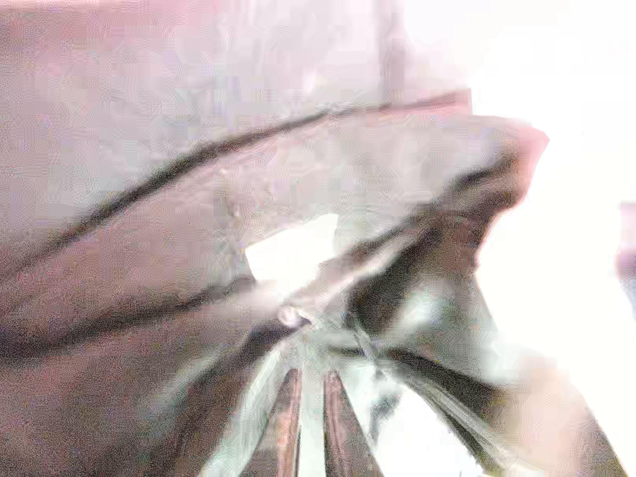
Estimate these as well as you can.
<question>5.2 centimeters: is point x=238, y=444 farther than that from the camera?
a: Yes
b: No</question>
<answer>a</answer>
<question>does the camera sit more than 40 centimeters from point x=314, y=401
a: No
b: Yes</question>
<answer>a</answer>
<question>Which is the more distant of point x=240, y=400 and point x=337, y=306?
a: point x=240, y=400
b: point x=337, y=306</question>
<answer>b</answer>
